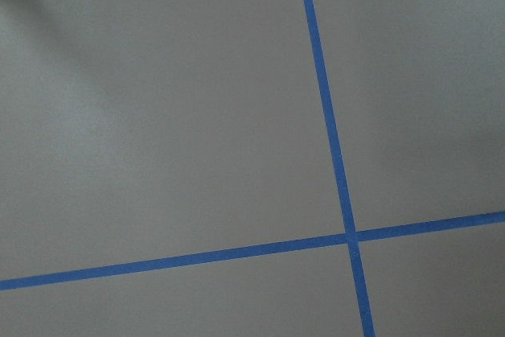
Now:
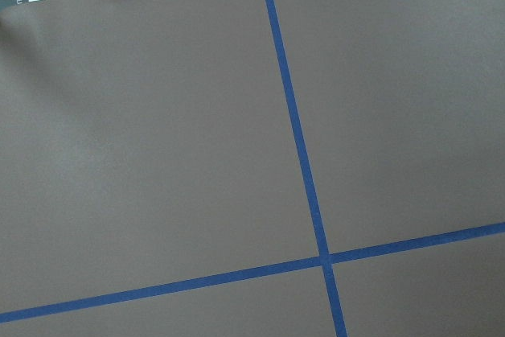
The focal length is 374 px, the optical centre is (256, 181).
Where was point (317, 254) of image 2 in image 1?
[343, 231]
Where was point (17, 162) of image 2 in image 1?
[24, 122]
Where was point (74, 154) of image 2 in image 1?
[85, 116]
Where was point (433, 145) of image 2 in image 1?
[472, 120]
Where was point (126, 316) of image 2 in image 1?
[138, 288]
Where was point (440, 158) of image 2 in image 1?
[478, 134]
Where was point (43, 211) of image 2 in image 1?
[51, 174]
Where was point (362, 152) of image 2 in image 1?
[395, 125]
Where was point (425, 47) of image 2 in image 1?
[468, 15]
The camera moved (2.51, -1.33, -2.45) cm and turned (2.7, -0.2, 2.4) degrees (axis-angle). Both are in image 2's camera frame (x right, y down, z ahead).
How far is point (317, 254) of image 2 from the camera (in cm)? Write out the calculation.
Match in image 1: (343, 231)
Lens distortion: small
Without the rotation = (343, 231) rotated by (-2.7, 0.2, -2.4) degrees = (347, 245)
Disparity in x = 347 - 317 = 30 px
Pixels from centre = 347 - 256 = 91 px
Depth = (focal length * move right - pixels from centre * move ahead) / disparity = (374 * 2.51 - 91 * (-2.45)) / 30 = (938.74 - (-222.95)) / 30 = 1161.69 / 30 = 38.7 cm
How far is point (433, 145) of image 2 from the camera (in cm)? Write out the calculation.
Match in image 1: (472, 120)
Lens distortion: small
Without the rotation = (472, 120) rotated by (-2.7, 0.2, -2.4) degrees = (470, 129)
Disparity in x = 470 - 433 = 37 px
Pixels from centre = 470 - 256 = 214 px
Depth = (focal length * move right - pixels from centre * move ahead) / disparity = (374 * 2.51 - 214 * (-2.45)) / 37 = (938.74 - (-524.3)) / 37 = 1463.04 / 37 = 39.5 cm
